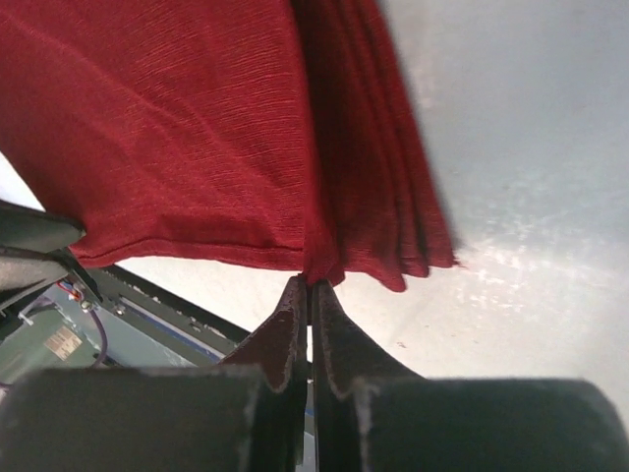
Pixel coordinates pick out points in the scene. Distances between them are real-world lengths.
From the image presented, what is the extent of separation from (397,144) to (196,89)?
0.249ft

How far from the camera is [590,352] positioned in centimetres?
13.6

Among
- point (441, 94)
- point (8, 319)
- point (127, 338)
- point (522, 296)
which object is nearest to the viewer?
point (441, 94)

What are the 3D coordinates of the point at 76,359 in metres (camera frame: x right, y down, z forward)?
(-0.510, 0.264, 0.900)

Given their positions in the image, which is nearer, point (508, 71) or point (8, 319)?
point (508, 71)

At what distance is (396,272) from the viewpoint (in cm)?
14.9

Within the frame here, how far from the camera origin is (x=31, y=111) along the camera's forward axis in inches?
8.58

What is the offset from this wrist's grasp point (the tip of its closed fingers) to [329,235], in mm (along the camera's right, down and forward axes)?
(7, -17, 3)

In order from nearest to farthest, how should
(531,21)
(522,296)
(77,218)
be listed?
1. (531,21)
2. (522,296)
3. (77,218)

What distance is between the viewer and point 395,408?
0.03 meters

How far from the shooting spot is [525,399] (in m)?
0.03

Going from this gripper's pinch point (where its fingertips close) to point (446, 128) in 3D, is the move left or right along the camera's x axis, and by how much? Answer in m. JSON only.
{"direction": "right", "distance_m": 0.036}

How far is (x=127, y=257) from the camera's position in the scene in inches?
10.98

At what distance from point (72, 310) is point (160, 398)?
2.820ft

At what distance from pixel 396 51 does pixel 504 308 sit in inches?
3.63

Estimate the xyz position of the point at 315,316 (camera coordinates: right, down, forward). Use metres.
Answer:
(0.000, 0.020, 0.106)

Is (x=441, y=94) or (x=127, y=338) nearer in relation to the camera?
(x=441, y=94)

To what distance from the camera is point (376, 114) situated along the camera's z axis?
0.12 m

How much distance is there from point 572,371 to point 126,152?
8.31 inches

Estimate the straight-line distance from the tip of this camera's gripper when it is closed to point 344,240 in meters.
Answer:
0.02

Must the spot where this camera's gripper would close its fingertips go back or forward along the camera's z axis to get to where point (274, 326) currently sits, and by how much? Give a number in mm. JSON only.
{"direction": "back", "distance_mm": 52}

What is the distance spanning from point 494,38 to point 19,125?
0.792ft

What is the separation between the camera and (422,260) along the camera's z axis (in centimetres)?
14.3

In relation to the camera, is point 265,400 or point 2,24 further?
point 2,24

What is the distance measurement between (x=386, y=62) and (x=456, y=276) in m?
0.08

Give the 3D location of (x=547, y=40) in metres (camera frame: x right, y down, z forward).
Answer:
(0.047, -0.039, 0.084)

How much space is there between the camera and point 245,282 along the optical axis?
25.0 centimetres
